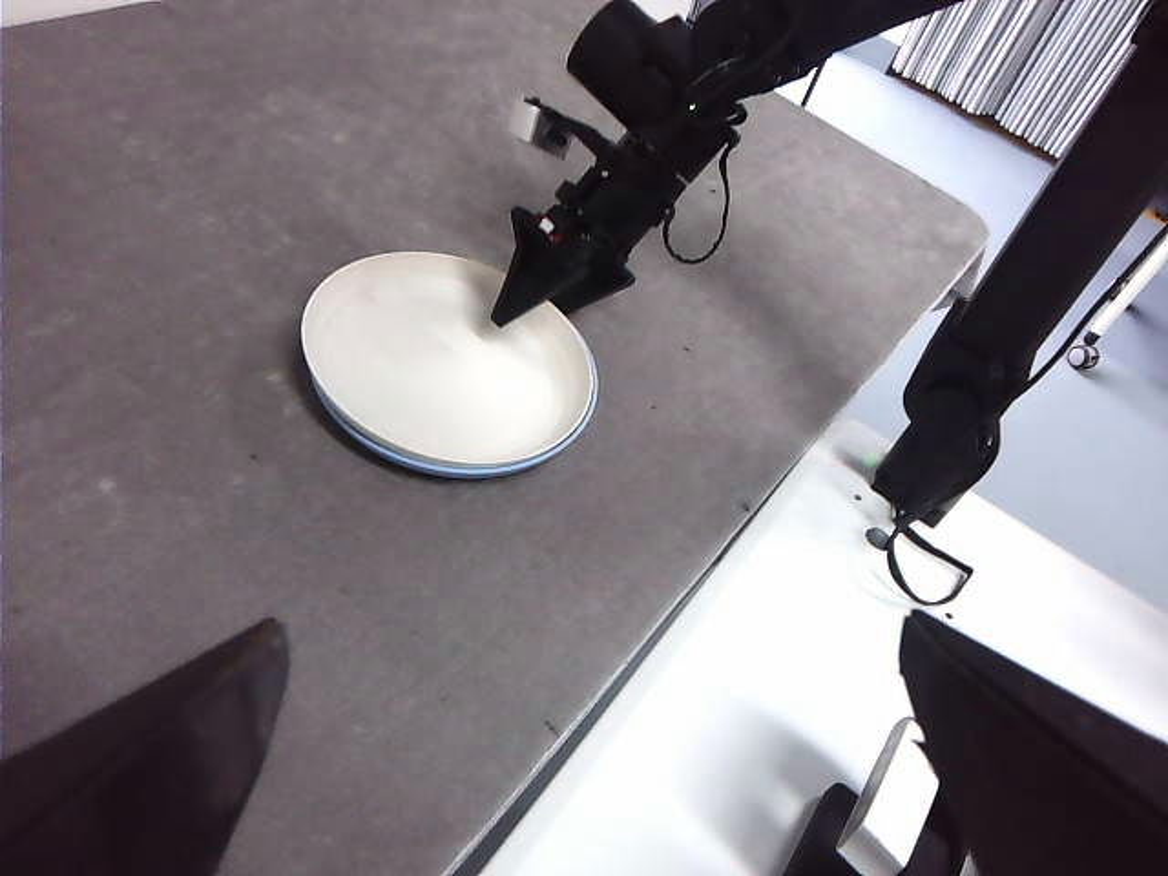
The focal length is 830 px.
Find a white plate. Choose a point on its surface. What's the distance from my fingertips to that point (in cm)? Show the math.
Where the fingertips would meet: at (604, 637), depth ≈ 12.3 cm
White plate: at (448, 393), depth ≈ 58.3 cm
Ahead = object depth - fingertip depth = 58.3 - 12.3 = 46.0 cm
Right of the fingertips ≈ -10.7 cm
Down from the fingertips ≈ -6.2 cm
Total distance = √(ahead² + right² + down²) = √(46.0² + (-10.7)² + (-6.2)²) = 47.6 cm
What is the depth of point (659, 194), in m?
0.56
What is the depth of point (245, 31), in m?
0.84
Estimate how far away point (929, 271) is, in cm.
87.9
